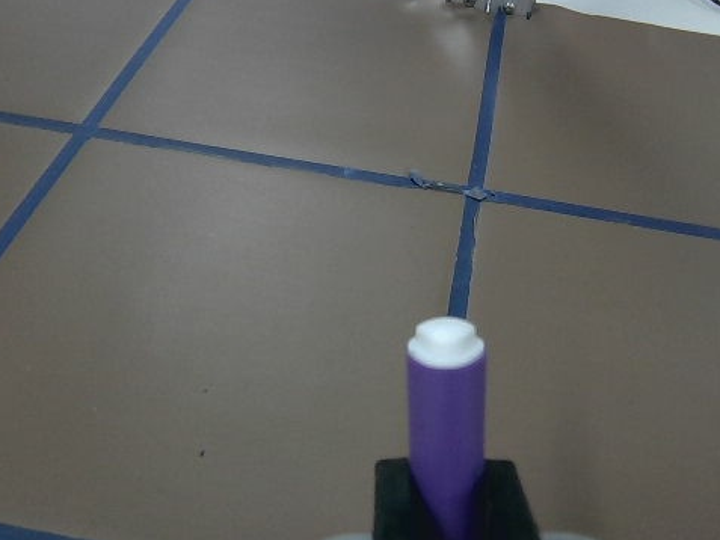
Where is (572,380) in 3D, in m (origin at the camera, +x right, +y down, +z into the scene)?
(0.104, 0.054, 0.338)

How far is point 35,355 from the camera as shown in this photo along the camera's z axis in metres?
0.339

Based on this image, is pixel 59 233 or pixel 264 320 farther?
pixel 59 233

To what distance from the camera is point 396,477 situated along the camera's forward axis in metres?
0.149

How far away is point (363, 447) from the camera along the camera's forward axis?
313 mm

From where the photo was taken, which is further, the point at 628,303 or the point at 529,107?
the point at 529,107

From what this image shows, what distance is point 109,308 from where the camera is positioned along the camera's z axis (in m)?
0.358

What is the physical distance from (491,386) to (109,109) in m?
0.304

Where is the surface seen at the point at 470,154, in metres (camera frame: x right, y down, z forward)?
(0.071, -0.074, 0.445)

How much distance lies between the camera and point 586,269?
1.265 ft

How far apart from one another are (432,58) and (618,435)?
1.019 ft

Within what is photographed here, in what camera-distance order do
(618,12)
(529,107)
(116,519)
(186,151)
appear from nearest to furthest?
1. (116,519)
2. (186,151)
3. (529,107)
4. (618,12)

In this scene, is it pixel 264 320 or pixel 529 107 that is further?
pixel 529 107

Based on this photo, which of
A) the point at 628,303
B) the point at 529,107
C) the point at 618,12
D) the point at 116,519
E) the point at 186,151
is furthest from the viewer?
the point at 618,12

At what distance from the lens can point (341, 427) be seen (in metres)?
0.319

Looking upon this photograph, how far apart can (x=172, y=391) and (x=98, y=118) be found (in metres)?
0.214

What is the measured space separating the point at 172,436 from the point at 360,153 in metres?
0.212

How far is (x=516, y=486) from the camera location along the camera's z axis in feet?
0.474

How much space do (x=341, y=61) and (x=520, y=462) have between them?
320 mm

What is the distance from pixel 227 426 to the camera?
0.318 m

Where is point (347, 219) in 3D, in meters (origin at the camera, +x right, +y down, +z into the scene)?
(-0.007, -0.029, 0.404)

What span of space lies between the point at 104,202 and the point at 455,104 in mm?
236

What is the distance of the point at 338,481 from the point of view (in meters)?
0.302
